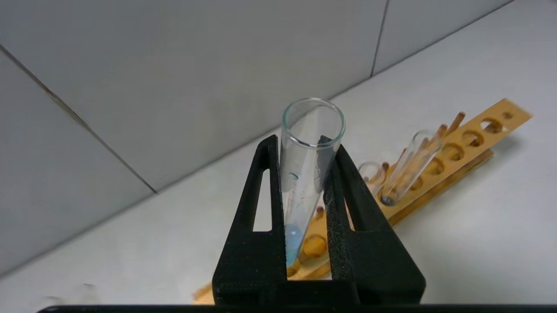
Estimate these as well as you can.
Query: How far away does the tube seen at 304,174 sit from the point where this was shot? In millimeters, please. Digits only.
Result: 109
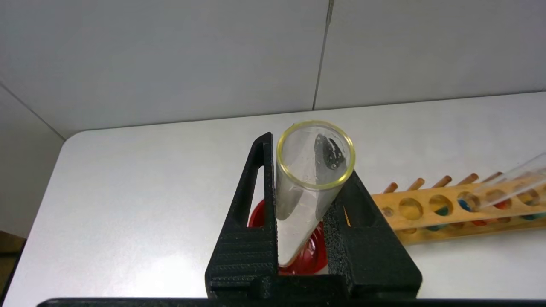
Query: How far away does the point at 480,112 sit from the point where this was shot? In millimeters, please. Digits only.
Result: 439
